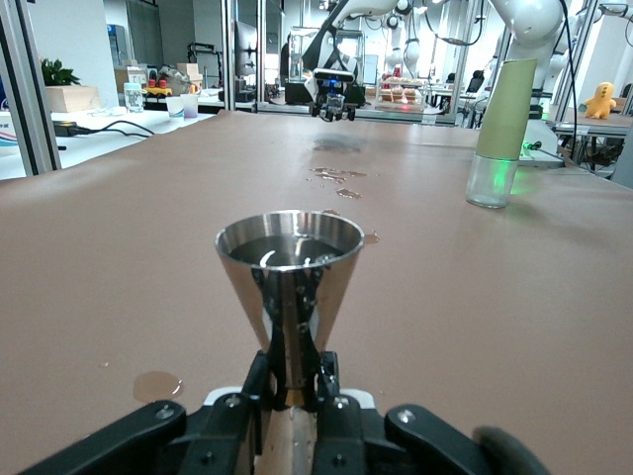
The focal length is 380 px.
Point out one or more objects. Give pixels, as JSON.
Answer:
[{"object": "jigger", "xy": [290, 266]}]

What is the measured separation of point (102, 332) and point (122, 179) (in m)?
0.466

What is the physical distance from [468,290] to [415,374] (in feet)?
0.490

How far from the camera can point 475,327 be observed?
0.337 metres

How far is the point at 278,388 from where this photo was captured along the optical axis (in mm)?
135

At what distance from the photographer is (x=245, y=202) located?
0.612 metres

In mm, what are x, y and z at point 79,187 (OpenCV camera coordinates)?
(-398, -90, 631)

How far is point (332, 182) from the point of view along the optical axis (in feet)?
2.453

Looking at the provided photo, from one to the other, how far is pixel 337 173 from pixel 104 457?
0.756 m

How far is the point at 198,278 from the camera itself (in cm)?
38.6

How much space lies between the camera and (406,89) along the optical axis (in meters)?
2.490

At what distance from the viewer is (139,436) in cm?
10.0

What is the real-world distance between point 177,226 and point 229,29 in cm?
140.6

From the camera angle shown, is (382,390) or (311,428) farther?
(382,390)

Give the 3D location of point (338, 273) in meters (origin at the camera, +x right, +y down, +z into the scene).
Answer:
(0.005, 0.009, 0.109)

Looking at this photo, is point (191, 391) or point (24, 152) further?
point (24, 152)

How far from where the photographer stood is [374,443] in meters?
0.108
